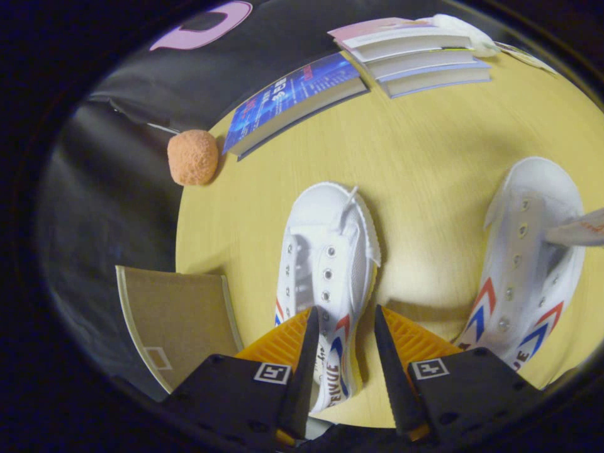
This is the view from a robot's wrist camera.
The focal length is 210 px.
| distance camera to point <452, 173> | 147 mm |
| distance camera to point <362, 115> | 223 mm |
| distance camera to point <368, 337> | 167 mm |
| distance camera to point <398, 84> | 180 mm |
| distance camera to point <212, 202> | 438 mm |
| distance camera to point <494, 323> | 62 mm |
